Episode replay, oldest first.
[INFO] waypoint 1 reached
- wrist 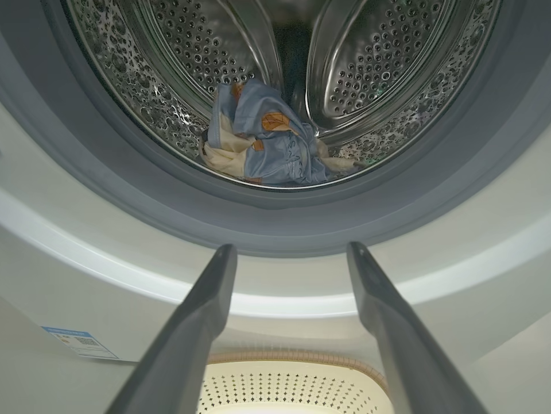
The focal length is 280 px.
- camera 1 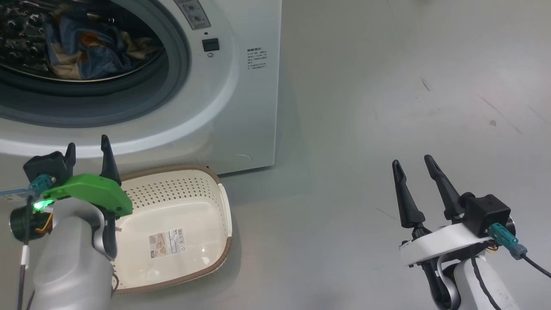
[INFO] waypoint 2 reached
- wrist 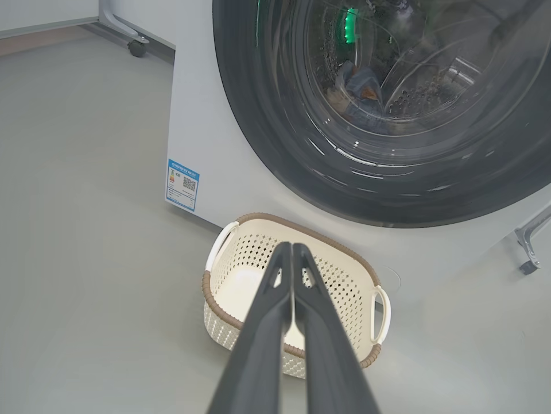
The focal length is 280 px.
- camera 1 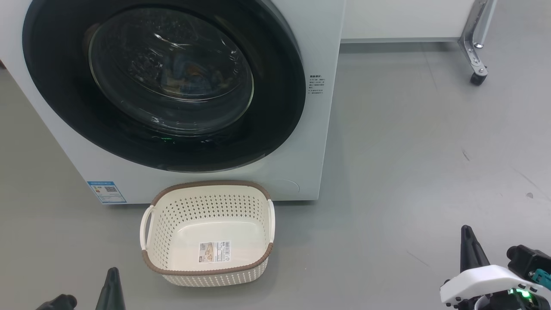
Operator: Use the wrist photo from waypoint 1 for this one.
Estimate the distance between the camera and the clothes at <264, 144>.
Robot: ~27.1cm
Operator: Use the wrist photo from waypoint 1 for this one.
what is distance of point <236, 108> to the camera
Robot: ~26.9cm
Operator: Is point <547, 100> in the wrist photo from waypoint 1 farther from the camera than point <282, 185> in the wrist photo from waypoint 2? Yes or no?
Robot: no
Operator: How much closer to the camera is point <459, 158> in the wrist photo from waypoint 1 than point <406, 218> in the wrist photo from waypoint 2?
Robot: 20.0cm
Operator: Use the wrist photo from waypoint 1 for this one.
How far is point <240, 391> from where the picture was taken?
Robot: ~35.2cm
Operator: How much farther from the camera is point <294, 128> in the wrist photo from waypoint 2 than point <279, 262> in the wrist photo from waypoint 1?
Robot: 11.8cm
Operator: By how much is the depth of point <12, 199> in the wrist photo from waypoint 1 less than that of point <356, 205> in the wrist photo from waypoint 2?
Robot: 17.4cm
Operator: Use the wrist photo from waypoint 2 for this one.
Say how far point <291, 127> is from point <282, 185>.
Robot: ~10.5cm
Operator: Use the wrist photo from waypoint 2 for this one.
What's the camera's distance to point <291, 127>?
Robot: ~36.7cm
